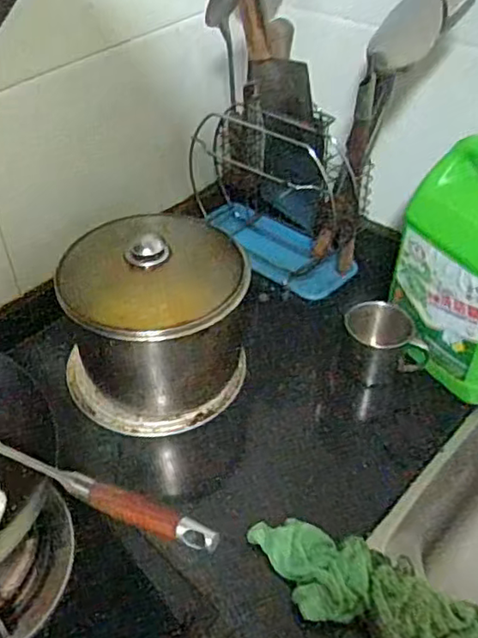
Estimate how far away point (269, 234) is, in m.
0.854
